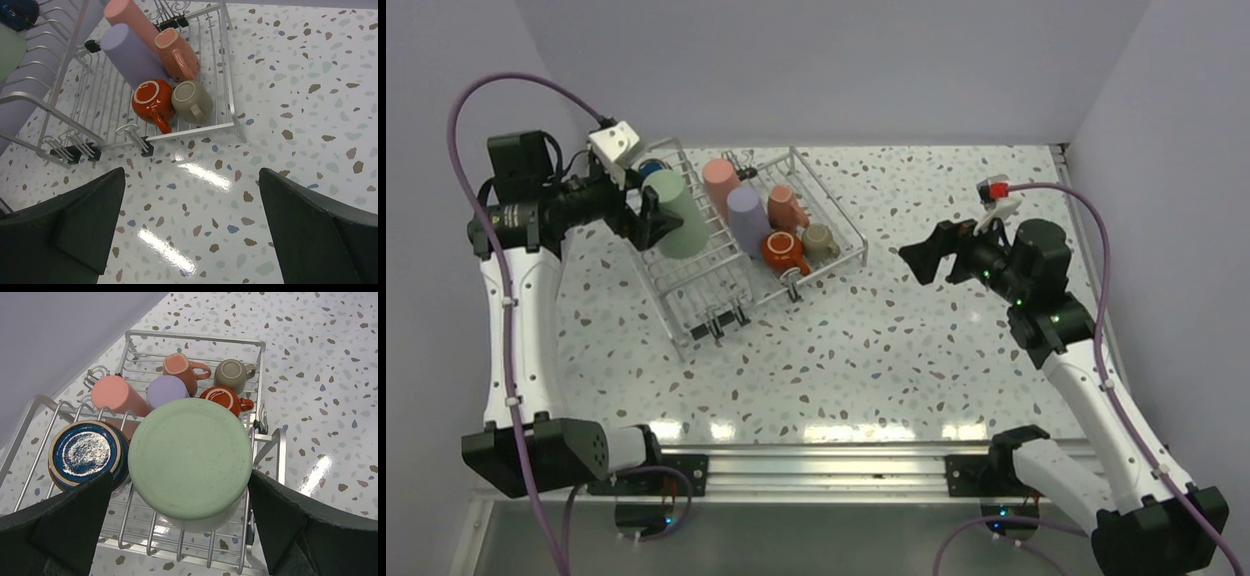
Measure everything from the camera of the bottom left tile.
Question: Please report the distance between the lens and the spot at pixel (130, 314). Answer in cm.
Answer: 61.4 centimeters

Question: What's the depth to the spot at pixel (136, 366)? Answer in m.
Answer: 0.570 meters

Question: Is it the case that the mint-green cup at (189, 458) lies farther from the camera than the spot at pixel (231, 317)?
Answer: no

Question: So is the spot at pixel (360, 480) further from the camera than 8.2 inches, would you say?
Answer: yes

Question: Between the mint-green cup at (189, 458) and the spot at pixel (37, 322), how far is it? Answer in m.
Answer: 0.511 meters

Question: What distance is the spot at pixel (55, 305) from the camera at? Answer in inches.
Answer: 18.0 inches

